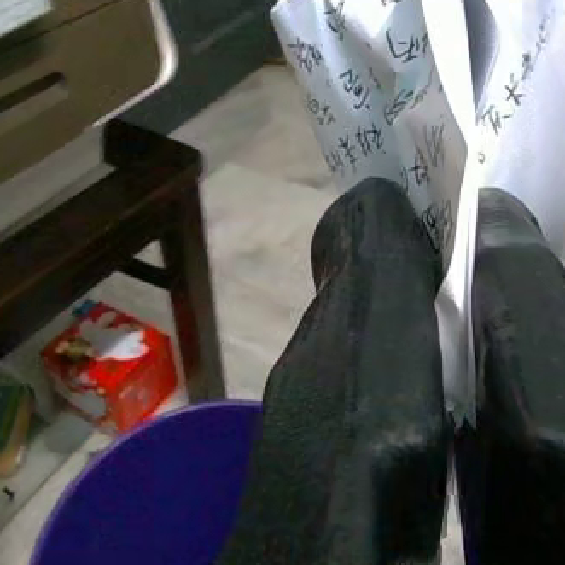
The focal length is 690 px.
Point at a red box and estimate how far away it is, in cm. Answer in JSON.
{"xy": [106, 362], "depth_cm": 88.2}
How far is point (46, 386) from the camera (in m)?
0.93
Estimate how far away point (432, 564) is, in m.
0.07
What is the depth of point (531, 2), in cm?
9.9
